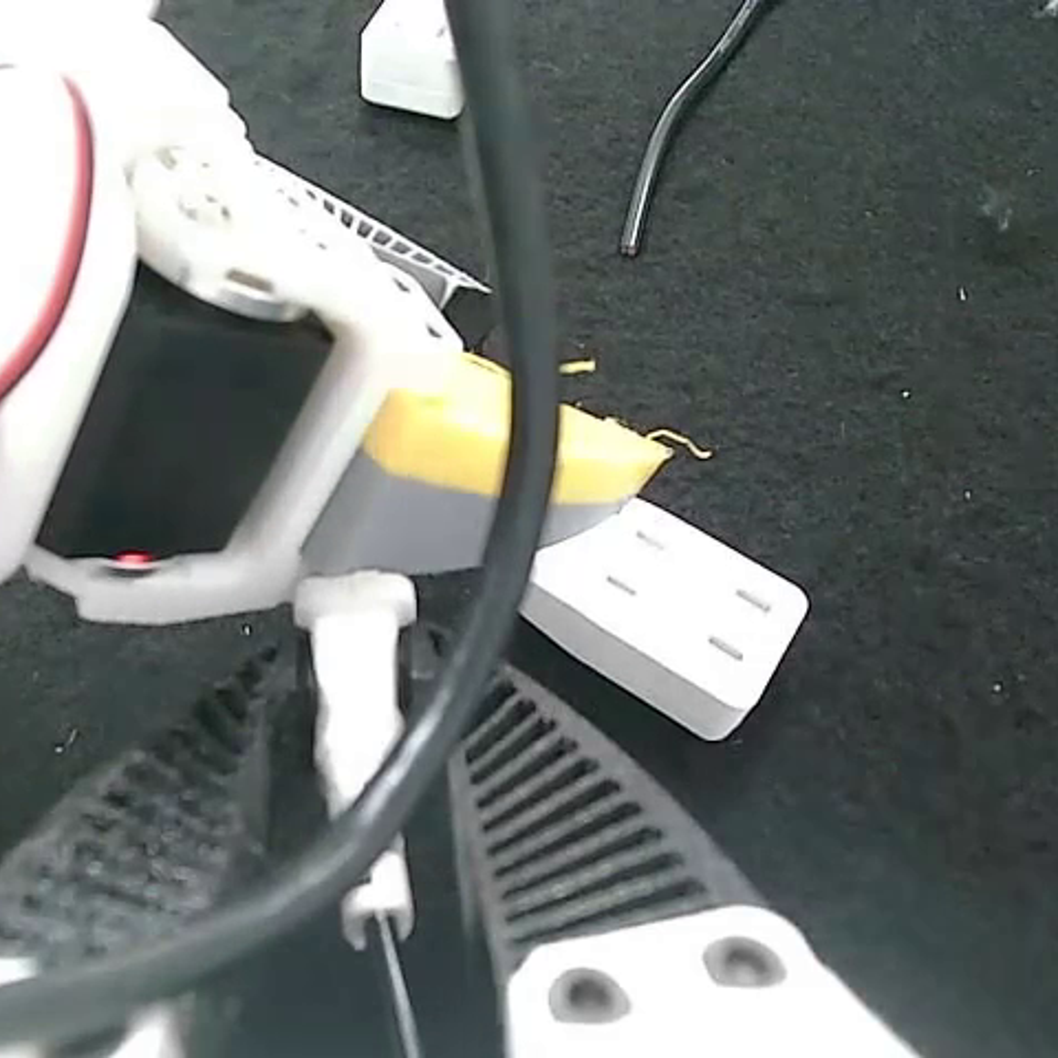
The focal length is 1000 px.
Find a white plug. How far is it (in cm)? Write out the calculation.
Location: (651, 600)
Edges: (616, 681), (703, 533)
Size in the image = sqrt((703 - 616)**2 + (681 - 533)**2) = 172 px
Real size ~ 3.2 cm
Depth = focal length * real size / size in the image = 1000 * 3.2 / 172 = 18.6 cm
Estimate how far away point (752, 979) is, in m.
0.078
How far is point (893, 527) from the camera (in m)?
0.212
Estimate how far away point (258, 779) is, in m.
0.099
